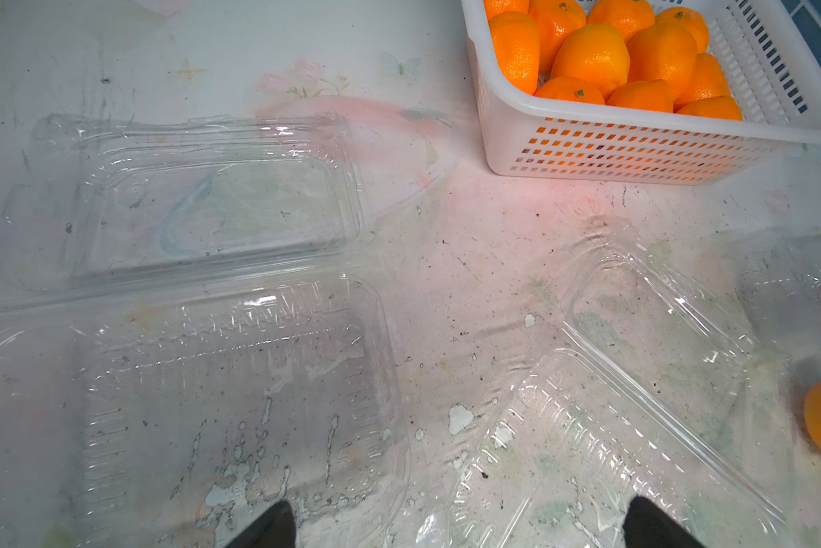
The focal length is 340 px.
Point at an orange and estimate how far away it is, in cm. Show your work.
Position in the image: (593, 55)
Edges: (562, 43), (628, 70)
Span in the image = √((628 - 562)² + (70 - 43)²) = 71 px
True span ≈ 6.6 cm
Distance = focal length · true span / span in the image = 340 · 6.6 / 71 = 31.6 cm
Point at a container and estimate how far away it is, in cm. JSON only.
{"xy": [195, 383], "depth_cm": 22.6}
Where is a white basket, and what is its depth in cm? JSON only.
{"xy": [546, 138], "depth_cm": 27.1}
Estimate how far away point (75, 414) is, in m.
0.21
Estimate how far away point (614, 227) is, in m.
0.35
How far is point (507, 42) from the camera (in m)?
0.28
